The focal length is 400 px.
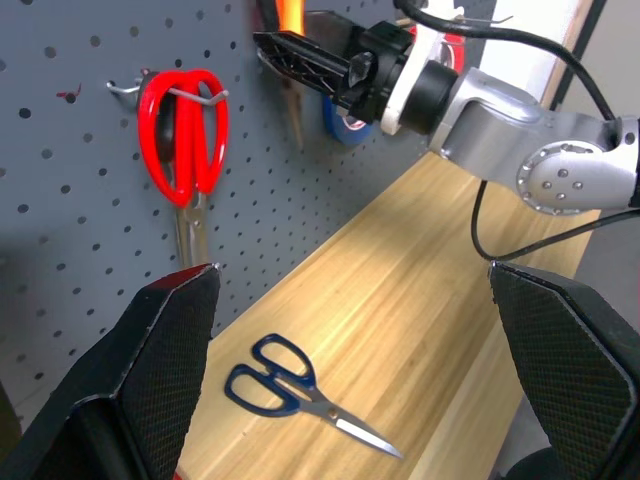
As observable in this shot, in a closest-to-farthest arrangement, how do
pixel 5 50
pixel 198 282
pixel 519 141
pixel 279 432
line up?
pixel 198 282
pixel 5 50
pixel 519 141
pixel 279 432

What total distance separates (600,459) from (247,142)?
0.33 metres

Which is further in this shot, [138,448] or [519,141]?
[519,141]

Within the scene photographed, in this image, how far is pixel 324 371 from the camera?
392 millimetres

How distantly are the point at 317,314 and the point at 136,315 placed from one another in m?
0.38

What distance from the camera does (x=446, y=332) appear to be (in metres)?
0.42

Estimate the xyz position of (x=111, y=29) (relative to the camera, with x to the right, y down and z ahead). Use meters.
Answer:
(-0.123, -0.126, 0.229)

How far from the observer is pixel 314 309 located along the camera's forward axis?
444 mm

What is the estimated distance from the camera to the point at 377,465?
32.9 cm

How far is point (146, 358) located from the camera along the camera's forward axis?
0.211 feet

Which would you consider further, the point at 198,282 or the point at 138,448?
the point at 198,282

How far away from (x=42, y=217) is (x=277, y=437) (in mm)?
255

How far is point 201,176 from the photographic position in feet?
0.94

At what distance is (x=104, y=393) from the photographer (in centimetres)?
5.7

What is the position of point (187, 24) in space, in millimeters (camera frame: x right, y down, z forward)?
(-89, -147, 263)

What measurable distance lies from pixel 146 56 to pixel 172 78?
1.03 inches

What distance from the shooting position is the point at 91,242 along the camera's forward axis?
281mm

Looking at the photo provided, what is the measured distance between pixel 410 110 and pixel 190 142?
153 millimetres

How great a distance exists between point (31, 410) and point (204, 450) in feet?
0.46

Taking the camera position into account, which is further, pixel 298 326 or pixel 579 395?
pixel 298 326

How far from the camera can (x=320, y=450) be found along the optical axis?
0.34 meters

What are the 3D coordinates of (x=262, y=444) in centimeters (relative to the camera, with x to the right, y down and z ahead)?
(-5.0, 17.8, 34.1)

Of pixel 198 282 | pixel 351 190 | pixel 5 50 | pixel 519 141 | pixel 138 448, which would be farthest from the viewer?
pixel 351 190
